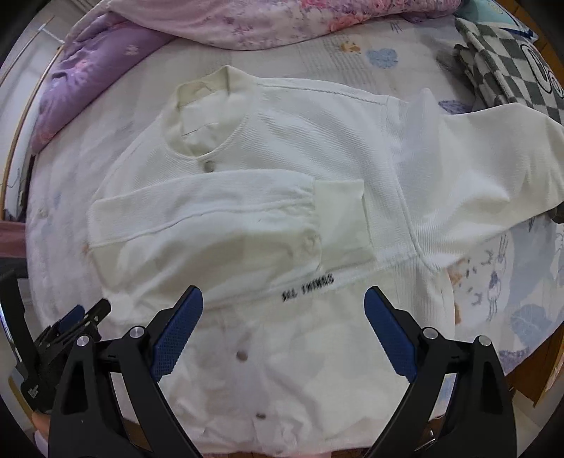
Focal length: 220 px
- viewer distance to the white jacket at (282, 148): 10.4 in
